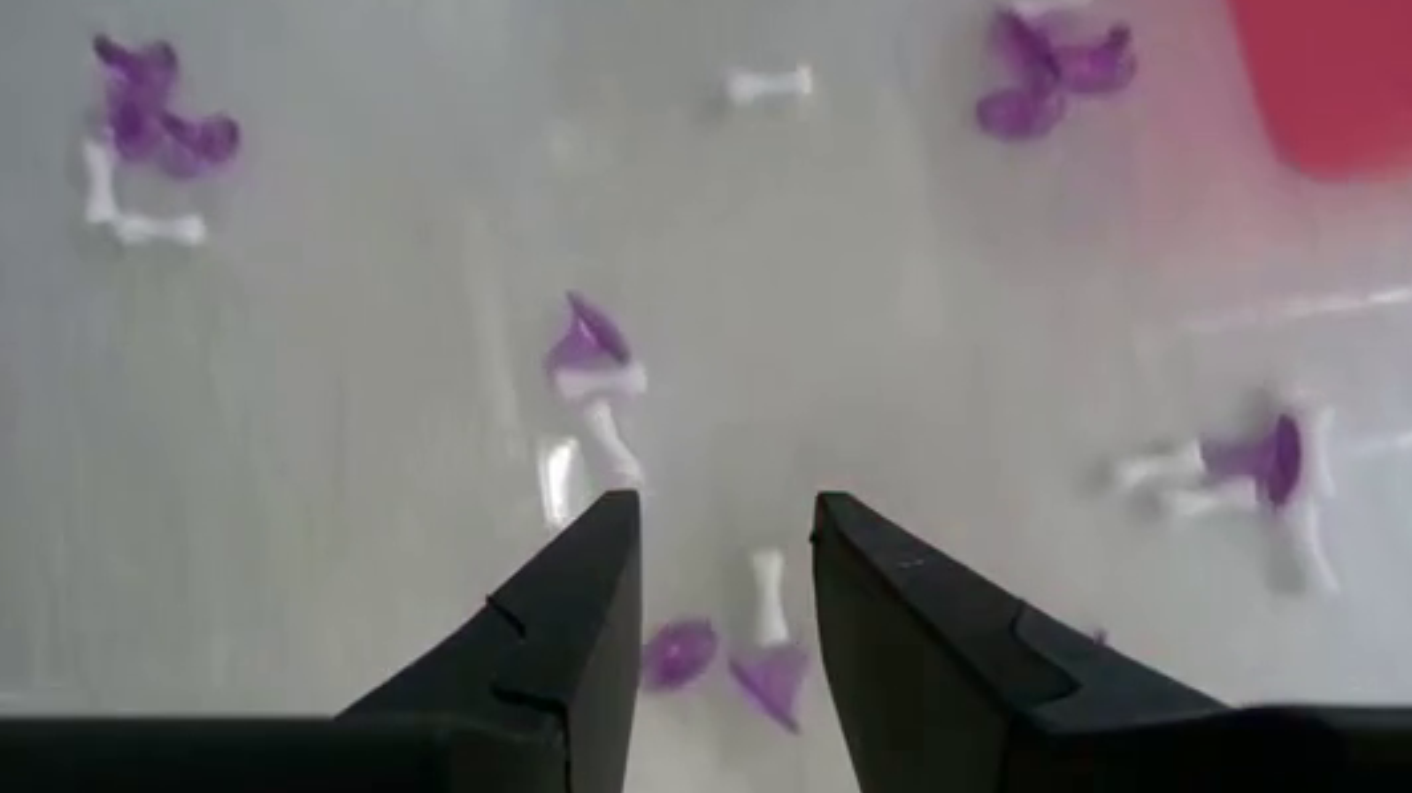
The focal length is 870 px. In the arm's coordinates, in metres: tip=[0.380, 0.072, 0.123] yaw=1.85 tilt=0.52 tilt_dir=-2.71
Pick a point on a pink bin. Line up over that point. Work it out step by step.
Pink bin: at (1373, 3)
Going straight down, the gripper lands at: (748, 537)
Gap right in the image ≈ 0.144 m
Gap up in the image ≈ 0.120 m
Image right, in the arm's axes = (cos(yaw), sin(yaw)) = (cos(1.85), sin(1.85)) = (-0.276, 0.961)
Image up, in the arm's axes = (-sin(yaw), cos(yaw)) = (-0.961, -0.276)
Move = gap right · image right + gap up · image up = 0.144 · (-0.276, 0.961) + 0.120 · (-0.961, -0.276) = (-0.155, 0.105) m
Goal = tip + move = (0.380, 0.072) + (-0.155, 0.105) = (0.225, 0.177) m
Length of the move = √((-0.155)² + 0.105²) = 0.187 m
Lined up to begin with (within 0.02 m)? 0.187 ≥ 0.02, so no
